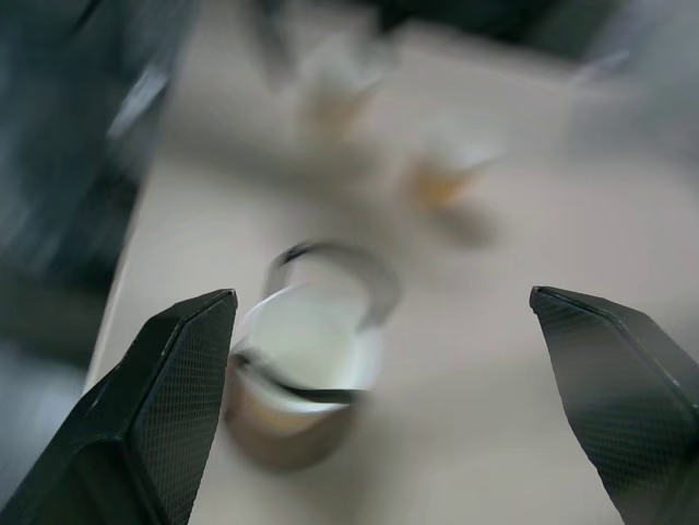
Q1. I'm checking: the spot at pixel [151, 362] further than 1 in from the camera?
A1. yes

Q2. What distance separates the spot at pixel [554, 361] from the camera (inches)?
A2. ~3.7 in

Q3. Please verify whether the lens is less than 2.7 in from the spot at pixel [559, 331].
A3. no

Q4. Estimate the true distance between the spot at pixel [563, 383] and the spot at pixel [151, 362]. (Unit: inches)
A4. ~3.1 in

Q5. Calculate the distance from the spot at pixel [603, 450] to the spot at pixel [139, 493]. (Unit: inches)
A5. ~3.0 in

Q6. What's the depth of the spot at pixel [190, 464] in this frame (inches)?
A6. ~2.9 in

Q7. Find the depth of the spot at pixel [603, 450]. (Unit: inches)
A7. ~3.0 in

